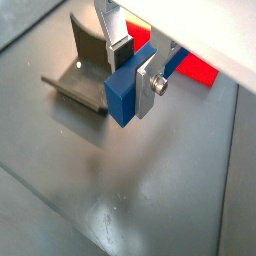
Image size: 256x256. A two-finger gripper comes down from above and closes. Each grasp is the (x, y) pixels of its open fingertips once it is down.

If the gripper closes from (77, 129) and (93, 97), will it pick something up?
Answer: Yes

